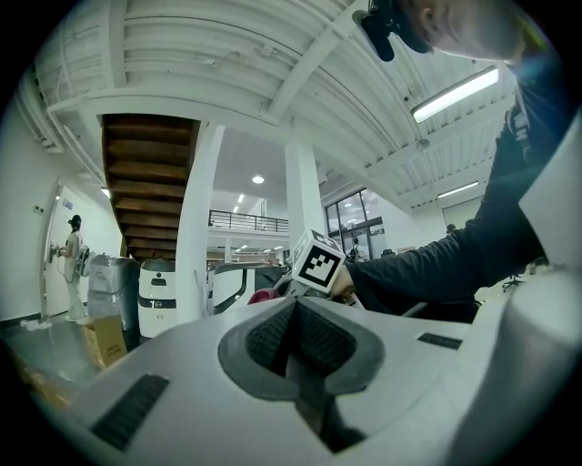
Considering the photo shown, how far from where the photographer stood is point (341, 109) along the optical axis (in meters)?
1.241

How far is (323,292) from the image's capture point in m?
0.190

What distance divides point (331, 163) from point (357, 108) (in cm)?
80.2

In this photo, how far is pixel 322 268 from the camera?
185mm

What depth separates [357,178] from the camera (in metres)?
2.226

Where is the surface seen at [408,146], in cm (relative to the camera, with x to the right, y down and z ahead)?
(178.7, -126.7, 157.3)

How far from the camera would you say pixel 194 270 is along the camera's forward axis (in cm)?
87.9

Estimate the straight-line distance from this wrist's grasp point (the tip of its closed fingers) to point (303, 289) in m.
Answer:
0.097

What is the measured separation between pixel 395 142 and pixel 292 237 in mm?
2127

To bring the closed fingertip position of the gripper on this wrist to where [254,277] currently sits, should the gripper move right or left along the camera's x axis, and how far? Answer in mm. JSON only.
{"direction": "left", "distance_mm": 377}

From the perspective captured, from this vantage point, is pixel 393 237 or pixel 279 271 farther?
pixel 393 237

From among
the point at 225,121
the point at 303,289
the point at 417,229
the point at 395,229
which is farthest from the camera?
the point at 395,229

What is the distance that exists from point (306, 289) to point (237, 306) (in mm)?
1180

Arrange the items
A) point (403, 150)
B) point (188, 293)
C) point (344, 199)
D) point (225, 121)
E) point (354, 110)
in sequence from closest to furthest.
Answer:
point (188, 293) → point (225, 121) → point (354, 110) → point (403, 150) → point (344, 199)

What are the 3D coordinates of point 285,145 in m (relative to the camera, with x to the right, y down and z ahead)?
(-0.092, -0.981, 1.474)

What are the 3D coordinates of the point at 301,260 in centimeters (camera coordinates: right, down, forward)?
(1.0, 4.5, 18.5)

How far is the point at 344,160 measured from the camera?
1.822 meters

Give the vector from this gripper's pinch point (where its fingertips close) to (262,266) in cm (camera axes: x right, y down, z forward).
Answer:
(-31.0, 31.2, 116.5)

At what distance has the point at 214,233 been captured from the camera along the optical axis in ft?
17.927

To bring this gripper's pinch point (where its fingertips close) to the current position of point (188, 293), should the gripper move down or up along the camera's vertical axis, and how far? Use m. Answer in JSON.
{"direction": "down", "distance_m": 0.376}

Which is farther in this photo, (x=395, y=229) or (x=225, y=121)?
(x=395, y=229)

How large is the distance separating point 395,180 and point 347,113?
7.036ft

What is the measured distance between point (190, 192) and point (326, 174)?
583.9 centimetres

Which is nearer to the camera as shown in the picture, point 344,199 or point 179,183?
point 179,183

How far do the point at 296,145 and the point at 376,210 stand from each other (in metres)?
5.572

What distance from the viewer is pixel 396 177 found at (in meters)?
2.514

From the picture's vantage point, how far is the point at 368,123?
137.5cm
